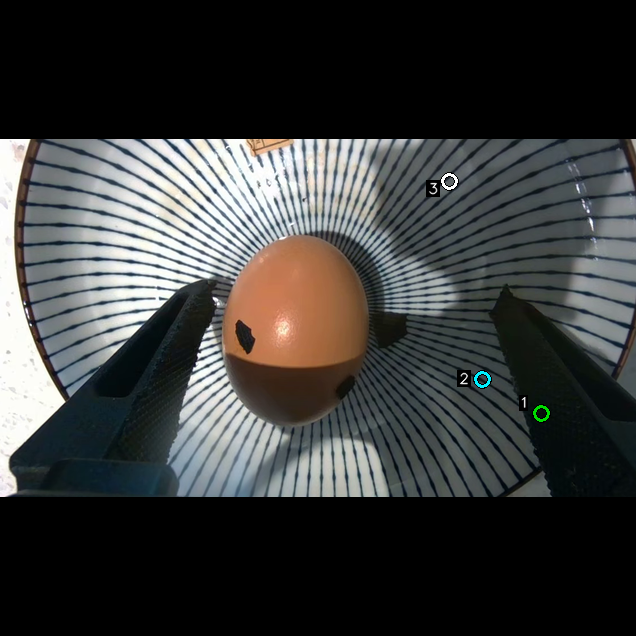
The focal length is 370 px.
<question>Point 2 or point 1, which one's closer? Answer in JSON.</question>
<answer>{"answer": "point 1"}</answer>
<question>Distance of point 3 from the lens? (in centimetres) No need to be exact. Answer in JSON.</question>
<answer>{"answer_cm": 11}</answer>
